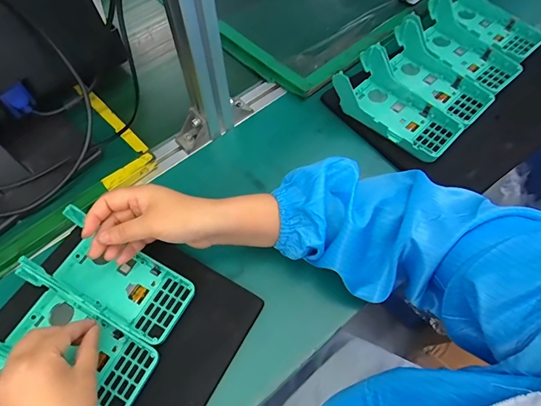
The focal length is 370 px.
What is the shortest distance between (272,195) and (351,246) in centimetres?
9.6

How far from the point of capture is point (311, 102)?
55.6 cm

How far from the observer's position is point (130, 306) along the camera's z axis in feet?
1.30

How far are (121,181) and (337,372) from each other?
1.263 ft

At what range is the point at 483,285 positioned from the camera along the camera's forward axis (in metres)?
0.28

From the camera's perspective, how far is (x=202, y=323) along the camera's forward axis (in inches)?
15.41

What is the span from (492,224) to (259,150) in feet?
1.03

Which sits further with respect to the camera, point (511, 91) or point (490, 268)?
point (511, 91)

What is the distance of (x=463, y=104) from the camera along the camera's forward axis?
53.4cm

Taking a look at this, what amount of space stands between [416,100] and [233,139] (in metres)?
0.26

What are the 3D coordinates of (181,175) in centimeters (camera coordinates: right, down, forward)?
(-12.2, -3.7, 50.7)

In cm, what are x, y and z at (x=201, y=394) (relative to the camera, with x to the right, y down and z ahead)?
(-6.9, 19.3, 37.2)

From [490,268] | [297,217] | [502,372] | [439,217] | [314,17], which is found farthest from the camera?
[314,17]

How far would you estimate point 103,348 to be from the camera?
0.38 m

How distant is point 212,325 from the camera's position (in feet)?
1.28

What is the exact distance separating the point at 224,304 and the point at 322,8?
539mm

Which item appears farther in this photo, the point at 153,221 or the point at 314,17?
the point at 314,17

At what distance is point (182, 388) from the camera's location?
370mm

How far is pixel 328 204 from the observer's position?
38.6 centimetres

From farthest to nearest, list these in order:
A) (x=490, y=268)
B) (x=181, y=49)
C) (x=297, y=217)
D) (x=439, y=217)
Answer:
(x=181, y=49), (x=297, y=217), (x=439, y=217), (x=490, y=268)

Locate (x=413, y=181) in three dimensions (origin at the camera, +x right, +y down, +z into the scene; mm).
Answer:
(154, -23, 411)

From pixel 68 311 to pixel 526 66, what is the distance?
2.246ft
